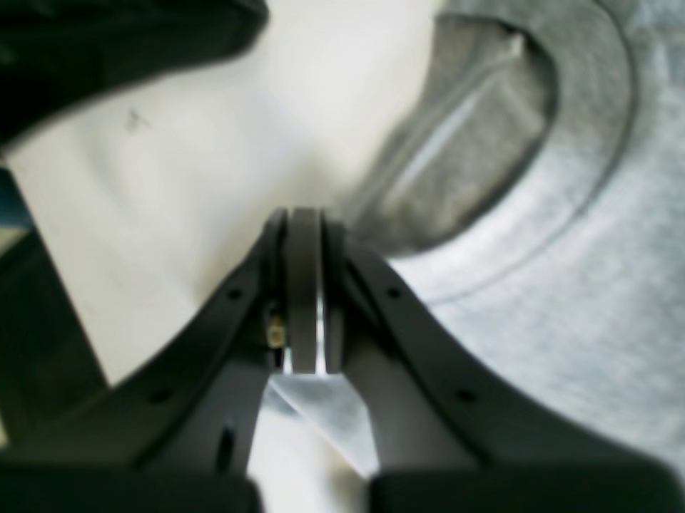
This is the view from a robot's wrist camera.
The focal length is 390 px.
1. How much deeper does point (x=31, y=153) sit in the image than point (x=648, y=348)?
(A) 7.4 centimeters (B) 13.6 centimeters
(A) 7.4 centimeters
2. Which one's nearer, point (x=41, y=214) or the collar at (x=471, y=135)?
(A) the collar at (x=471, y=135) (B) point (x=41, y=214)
(A) the collar at (x=471, y=135)
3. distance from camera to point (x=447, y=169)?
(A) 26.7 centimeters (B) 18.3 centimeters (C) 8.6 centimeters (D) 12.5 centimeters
(B) 18.3 centimeters
